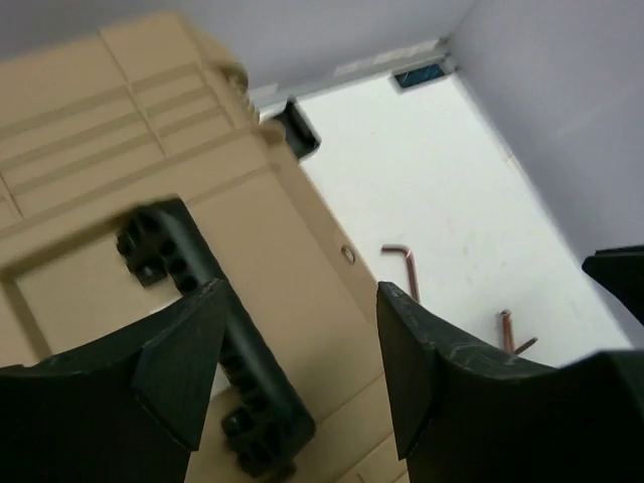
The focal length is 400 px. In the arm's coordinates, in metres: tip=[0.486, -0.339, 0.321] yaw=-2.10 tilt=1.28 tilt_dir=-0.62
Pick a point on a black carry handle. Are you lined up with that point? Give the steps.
Black carry handle: pixel (192, 273)
Going straight down, the gripper lands at: (263, 325)
Error right in the image ≈ -0.040 m
Error up in the image ≈ 0.013 m
Image right, in the arm's axes = (cos(yaw), sin(yaw)) = (cos(-2.10), sin(-2.10)) = (-0.505, -0.863)
Image up, in the arm's axes = (-sin(yaw), cos(yaw)) = (0.863, -0.505)
Move = error right · image right + error up · image up = -0.040 · (-0.505, -0.863) + 0.013 · (0.863, -0.505) = (0.031, 0.028) m
New position = tip + move = (0.486, -0.339) + (0.031, 0.028) = (0.517, -0.311) m
Distance to move = √(0.031² + 0.028²) = 0.042 m
Lined up (within 0.02 m)? 0.042 ≥ 0.02, so no
